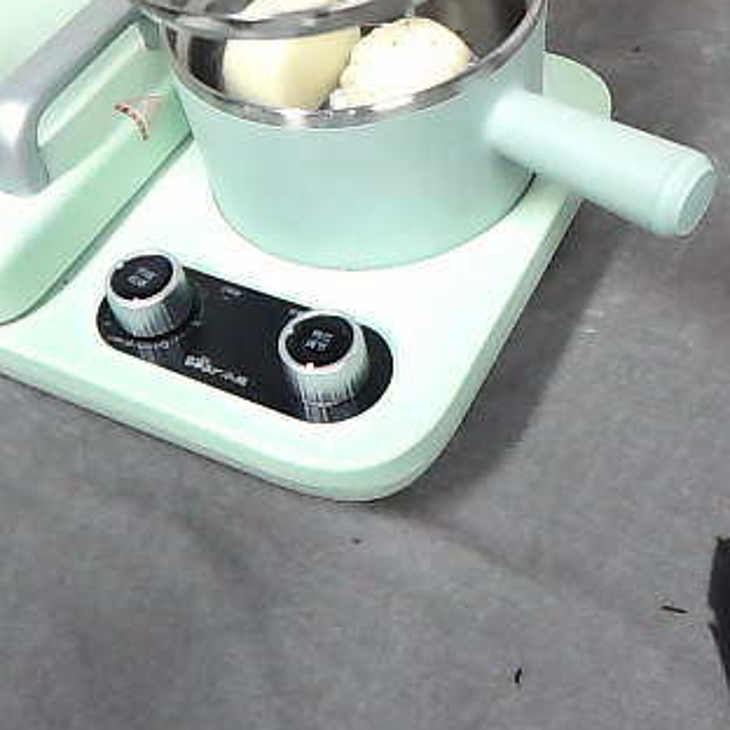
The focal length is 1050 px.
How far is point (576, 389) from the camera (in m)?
0.455
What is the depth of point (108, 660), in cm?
40.7
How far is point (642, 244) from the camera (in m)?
0.501
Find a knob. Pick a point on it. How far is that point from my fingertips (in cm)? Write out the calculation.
Where the fingertips would meet: pixel (326, 577), depth: about 12.3 cm
Knob: pixel (150, 298), depth: about 42.6 cm
Forward = object depth - fingertip depth = 42.6 - 12.3 = 30.3 cm
Right of the fingertips: about -6.9 cm
Down from the fingertips: about -4.0 cm
Total distance = sqrt(forward^2 + right^2 + down^2) = sqrt(30.3^2 + (-6.9)^2 + (-4.0)^2) = 31.3 cm
